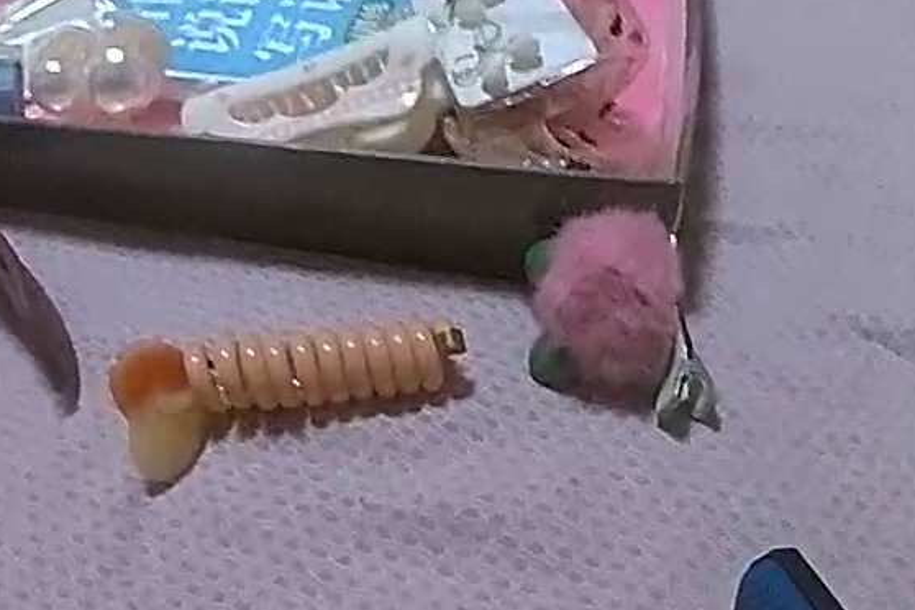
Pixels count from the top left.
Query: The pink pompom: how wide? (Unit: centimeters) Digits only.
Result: 3.3
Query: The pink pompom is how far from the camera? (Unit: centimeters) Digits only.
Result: 21.9
